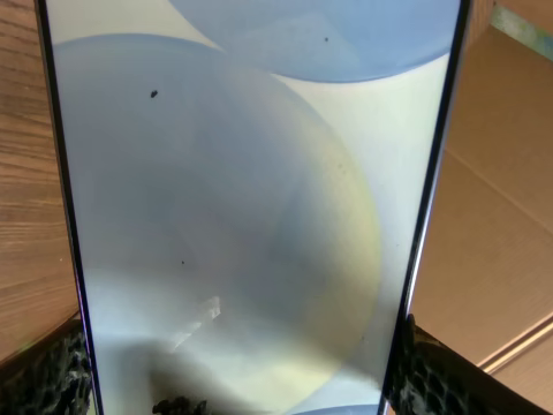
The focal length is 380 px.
From where this photo was taken, how far away is the phone we see brown cardboard near <537, 173>, in millimetres? A rough figure will do.
Answer:
692
depth from camera for the point at <516, 333>
Measure in millimetres. A rough figure will do.
Answer:
707
Need depth of the point at <256, 372> from the camera. Measure in millimetres. A rough figure will do.
Answer:
89
